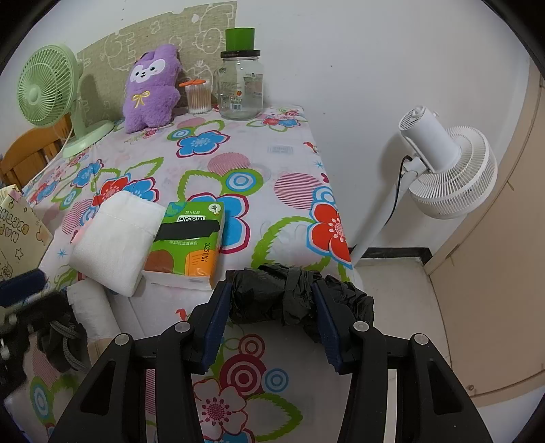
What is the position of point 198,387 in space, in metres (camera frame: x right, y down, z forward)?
(-0.046, 0.099, 0.102)

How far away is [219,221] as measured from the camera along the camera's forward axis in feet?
0.52

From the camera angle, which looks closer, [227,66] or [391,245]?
[227,66]

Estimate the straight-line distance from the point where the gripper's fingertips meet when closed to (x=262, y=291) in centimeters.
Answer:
1.6

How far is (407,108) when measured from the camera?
42.6 cm

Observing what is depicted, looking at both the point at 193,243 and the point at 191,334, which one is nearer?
the point at 191,334

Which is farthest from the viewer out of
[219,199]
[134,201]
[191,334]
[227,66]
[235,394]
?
[227,66]

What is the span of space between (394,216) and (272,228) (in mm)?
816

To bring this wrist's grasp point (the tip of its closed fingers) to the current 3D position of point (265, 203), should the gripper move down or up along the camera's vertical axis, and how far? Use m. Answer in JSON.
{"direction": "up", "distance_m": 0.066}

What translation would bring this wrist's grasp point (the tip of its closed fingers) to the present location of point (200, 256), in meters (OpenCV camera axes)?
(-0.049, -0.021, 0.007)

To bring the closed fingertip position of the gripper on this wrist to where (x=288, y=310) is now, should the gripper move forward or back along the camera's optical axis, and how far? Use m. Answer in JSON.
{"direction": "back", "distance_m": 0.025}

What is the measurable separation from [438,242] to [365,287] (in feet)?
1.73

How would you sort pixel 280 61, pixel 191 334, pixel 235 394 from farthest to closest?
pixel 280 61 → pixel 235 394 → pixel 191 334

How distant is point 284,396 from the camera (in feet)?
0.34

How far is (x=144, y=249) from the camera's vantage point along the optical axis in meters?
0.15

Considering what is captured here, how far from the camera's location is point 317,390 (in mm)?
105

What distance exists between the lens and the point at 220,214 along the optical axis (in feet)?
0.54

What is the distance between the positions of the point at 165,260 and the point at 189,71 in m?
0.49

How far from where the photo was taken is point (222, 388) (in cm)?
10.3

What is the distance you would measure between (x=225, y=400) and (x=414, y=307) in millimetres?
1138

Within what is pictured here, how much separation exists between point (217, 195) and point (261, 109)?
10.33 inches

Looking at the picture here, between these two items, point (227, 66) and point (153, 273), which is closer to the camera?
point (153, 273)

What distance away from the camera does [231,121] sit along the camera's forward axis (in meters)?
0.35

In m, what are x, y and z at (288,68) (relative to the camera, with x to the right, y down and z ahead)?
(0.041, -0.389, 0.380)

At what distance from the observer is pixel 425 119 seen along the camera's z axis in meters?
0.30

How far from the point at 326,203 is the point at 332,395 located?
0.584ft

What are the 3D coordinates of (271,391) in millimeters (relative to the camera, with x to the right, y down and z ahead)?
(0, 99, 105)
